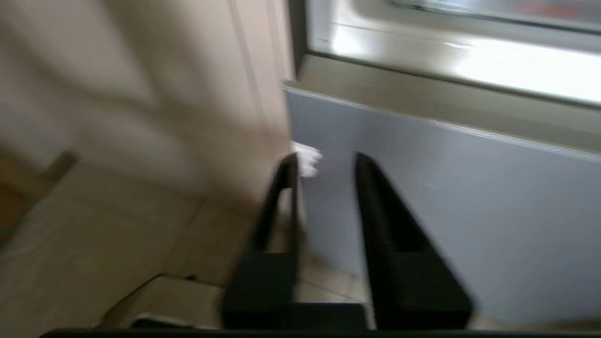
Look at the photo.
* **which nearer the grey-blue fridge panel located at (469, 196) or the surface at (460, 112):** The surface at (460, 112)
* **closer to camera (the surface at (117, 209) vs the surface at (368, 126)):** The surface at (368, 126)
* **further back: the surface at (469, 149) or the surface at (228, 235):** The surface at (228, 235)
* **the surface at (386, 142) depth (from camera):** 364 mm
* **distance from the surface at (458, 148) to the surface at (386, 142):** 78 mm
